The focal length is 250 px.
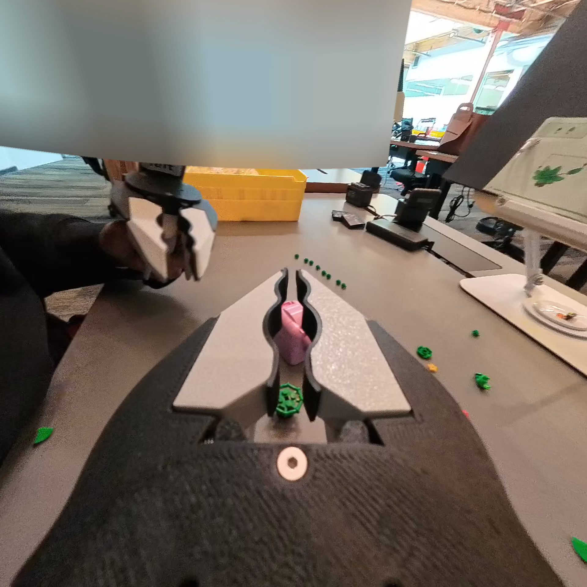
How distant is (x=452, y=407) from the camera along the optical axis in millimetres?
65

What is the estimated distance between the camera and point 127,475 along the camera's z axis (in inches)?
2.02

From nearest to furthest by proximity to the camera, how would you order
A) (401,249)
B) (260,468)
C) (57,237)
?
(260,468) → (57,237) → (401,249)

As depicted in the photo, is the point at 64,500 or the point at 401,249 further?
the point at 401,249

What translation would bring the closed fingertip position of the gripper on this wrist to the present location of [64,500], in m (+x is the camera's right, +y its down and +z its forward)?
(-0.147, 0.147, 0.006)

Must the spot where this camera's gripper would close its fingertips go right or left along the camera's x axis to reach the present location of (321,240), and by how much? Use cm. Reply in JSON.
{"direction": "right", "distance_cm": 6.0}

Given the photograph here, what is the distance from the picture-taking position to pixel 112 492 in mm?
49

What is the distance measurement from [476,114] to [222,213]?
2.243 metres

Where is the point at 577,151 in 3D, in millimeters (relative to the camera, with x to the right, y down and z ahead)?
(331, -166, 287)

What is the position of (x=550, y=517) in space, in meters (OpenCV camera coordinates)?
(0.179, 0.156, 0.171)

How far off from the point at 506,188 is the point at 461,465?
0.428 m

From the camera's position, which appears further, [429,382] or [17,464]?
[17,464]

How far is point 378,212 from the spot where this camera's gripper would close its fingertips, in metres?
0.659

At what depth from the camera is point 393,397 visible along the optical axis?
6.7cm

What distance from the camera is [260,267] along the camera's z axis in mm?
414

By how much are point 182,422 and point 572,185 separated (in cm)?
44.0

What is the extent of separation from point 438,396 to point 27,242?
17.43 inches

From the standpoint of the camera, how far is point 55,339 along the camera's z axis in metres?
0.264

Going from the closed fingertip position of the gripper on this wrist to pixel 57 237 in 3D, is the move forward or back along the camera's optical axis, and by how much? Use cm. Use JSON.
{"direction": "forward", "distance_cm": 15.4}

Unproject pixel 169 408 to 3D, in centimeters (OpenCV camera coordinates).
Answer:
(-3.2, 3.0, 6.4)

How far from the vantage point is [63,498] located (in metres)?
0.159

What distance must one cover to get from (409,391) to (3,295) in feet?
1.075

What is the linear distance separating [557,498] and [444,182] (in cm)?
264.3

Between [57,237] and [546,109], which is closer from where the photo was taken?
[57,237]

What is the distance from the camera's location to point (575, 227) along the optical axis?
258mm

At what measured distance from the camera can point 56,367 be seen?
0.777 feet

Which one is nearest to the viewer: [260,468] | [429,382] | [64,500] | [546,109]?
[260,468]
